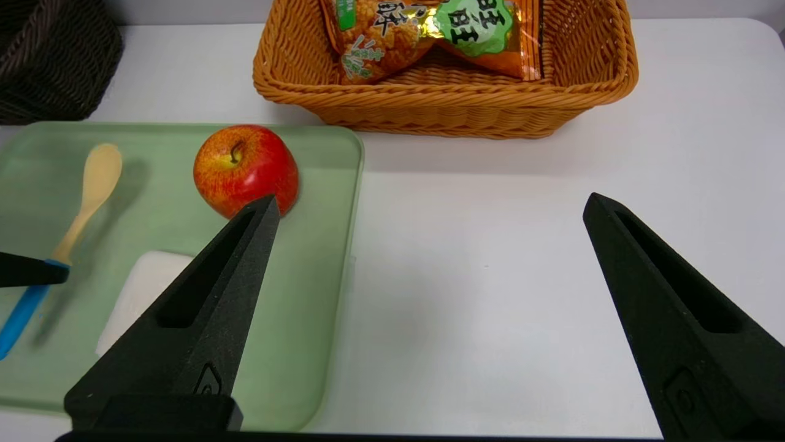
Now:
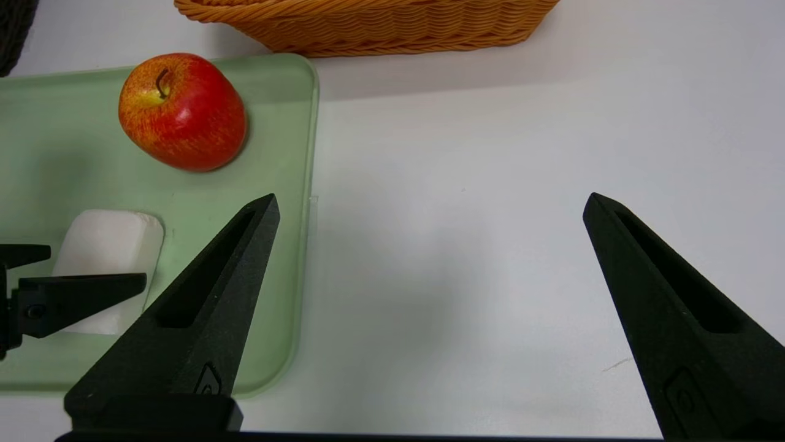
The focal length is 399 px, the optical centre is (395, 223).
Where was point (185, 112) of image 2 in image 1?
[252, 177]
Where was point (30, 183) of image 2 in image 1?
[99, 218]
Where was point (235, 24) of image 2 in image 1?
[303, 105]
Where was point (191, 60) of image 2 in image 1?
[262, 133]
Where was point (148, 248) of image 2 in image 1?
hidden
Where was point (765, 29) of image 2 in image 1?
[762, 148]
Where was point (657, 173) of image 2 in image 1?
hidden
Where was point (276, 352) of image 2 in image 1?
[307, 399]
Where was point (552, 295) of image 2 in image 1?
[562, 372]
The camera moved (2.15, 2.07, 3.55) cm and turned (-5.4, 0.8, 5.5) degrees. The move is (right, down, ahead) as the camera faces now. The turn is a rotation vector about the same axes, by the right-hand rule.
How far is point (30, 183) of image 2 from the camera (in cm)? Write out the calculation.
In image 1: (99, 218)
Lens distortion: small
Without the rotation = (99, 218) rotated by (5.4, -0.8, -5.5) degrees = (89, 209)
Disparity in x = 89 − 30 = 59 px
Pixels from centre = 89 − 395 = -306 px
Depth = (focal length × move right − pixels from centre × move ahead) ÷ disparity = (399 × 2.15 − (-306) × 3.55) ÷ 59 = (857.85 − (-1086.3)) ÷ 59 = 1944.15 ÷ 59 = 33.0 cm
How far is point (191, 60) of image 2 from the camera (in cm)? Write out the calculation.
In image 1: (262, 133)
Lens distortion: small
Without the rotation = (262, 133) rotated by (5.4, -0.8, -5.5) degrees = (242, 106)
Disparity in x = 242 − 191 = 51 px
Pixels from centre = 242 − 395 = -153 px
Depth = (focal length × move right − pixels from centre × move ahead) ÷ disparity = (399 × 2.15 − (-153) × 3.55) ÷ 51 = (857.85 − (-543.15)) ÷ 51 = 1401 ÷ 51 = 27.5 cm
